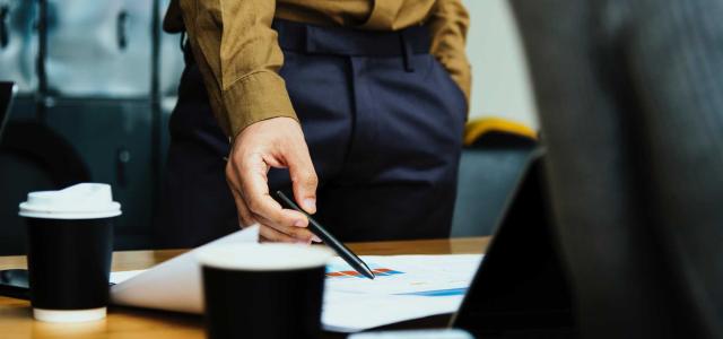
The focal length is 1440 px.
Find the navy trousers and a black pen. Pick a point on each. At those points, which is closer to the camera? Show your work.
Navy trousers: pixel (345, 133), depth ≈ 198.8 cm
Black pen: pixel (330, 240), depth ≈ 143.6 cm
Comparison: 143.6 < 198.8
Answer: black pen
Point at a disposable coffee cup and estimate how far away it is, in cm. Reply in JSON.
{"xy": [70, 251], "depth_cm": 121.2}
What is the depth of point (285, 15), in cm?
198.0
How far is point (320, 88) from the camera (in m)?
1.974
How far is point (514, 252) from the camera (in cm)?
110.6
